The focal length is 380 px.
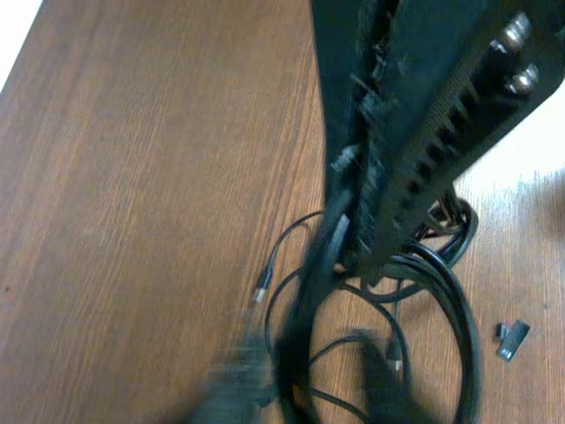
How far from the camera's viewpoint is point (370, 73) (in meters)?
0.075

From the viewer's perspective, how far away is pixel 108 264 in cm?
41.4

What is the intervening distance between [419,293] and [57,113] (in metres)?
0.477

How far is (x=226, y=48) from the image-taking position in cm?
47.0

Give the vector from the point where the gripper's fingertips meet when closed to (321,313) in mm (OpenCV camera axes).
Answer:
(28, 58, 249)

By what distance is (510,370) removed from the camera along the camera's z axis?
0.294 meters

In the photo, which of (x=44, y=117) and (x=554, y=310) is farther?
(x=44, y=117)

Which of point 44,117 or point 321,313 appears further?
point 44,117

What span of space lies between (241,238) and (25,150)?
0.309m

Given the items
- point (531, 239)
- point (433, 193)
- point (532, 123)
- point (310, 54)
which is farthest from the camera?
point (310, 54)

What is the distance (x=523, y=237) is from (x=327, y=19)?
32.6 centimetres

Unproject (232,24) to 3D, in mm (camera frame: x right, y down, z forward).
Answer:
(-61, -233, 480)

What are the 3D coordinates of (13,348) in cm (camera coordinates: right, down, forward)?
(-27.0, 13.7, 41.0)

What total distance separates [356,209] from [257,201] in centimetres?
31.1

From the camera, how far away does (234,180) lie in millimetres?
409

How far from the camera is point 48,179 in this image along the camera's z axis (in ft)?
1.540

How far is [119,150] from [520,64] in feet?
1.475

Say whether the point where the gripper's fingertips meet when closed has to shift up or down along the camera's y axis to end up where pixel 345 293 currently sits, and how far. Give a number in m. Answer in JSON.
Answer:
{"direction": "down", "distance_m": 0.041}

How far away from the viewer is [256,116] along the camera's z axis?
16.87 inches

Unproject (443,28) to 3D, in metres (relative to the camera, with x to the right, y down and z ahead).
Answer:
(0.027, -0.030, 0.061)

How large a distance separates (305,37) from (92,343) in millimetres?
400

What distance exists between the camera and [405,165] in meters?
0.078

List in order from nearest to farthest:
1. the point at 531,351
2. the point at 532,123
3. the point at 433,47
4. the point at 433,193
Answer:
the point at 433,47 → the point at 433,193 → the point at 531,351 → the point at 532,123

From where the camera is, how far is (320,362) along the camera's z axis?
332 mm

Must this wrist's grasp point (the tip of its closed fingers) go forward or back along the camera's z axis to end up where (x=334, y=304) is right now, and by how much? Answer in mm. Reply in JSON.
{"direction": "forward", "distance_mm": 248}

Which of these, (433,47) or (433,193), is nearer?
(433,47)

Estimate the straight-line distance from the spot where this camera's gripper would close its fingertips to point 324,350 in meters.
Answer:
0.256
